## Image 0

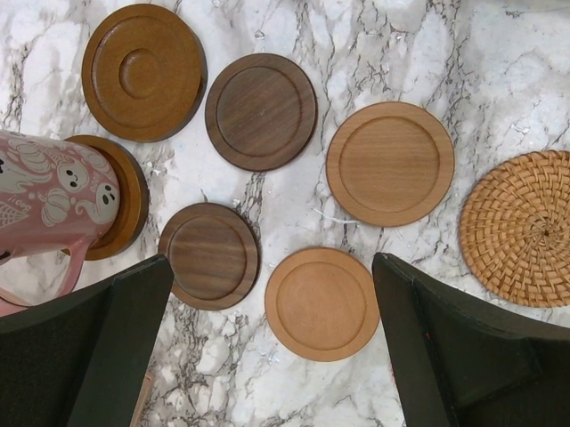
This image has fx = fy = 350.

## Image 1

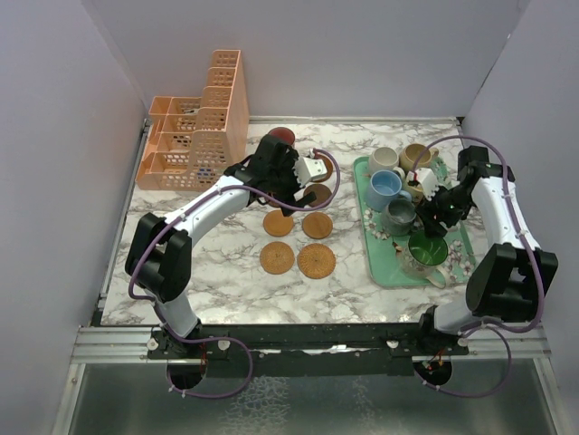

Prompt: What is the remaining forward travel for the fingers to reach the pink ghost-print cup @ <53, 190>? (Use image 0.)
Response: Around 3.1 inches.

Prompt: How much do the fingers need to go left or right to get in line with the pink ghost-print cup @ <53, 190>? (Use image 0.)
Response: 5.7 inches to the left.

